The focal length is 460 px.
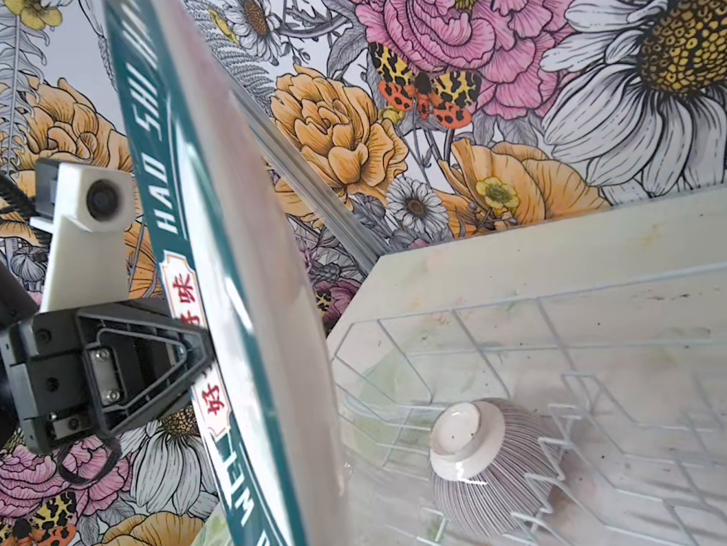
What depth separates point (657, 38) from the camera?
1.446 feet

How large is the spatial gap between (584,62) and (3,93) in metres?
0.768

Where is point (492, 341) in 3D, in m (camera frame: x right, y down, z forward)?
(0.147, 0.078, 0.534)

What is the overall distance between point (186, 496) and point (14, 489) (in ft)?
0.841

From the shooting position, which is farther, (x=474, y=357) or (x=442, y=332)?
(x=442, y=332)

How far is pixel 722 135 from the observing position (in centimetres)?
46.5

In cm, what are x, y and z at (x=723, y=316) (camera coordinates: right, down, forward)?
(28.0, 3.4, 37.5)

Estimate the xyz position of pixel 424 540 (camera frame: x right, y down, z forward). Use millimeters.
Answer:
(56, 232, 404)

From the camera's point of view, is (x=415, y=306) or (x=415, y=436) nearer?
(x=415, y=436)

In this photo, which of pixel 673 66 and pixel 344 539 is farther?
pixel 673 66

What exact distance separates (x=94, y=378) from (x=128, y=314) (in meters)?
0.035

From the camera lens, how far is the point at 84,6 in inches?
29.86

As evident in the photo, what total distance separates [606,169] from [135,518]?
32.97 inches

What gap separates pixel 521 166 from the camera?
2.051 ft

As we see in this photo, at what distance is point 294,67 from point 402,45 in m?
0.212

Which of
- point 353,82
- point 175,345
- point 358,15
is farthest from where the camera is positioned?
point 353,82

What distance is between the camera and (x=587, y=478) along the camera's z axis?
13.87 inches

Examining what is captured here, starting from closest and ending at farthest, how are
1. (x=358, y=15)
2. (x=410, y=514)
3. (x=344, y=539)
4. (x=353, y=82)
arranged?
(x=344, y=539), (x=410, y=514), (x=358, y=15), (x=353, y=82)

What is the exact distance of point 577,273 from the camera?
519 mm

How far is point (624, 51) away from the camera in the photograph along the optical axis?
1.518 ft

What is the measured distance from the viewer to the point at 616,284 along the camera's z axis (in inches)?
18.00

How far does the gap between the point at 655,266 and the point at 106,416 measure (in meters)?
0.472

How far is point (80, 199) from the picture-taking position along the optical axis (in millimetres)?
236
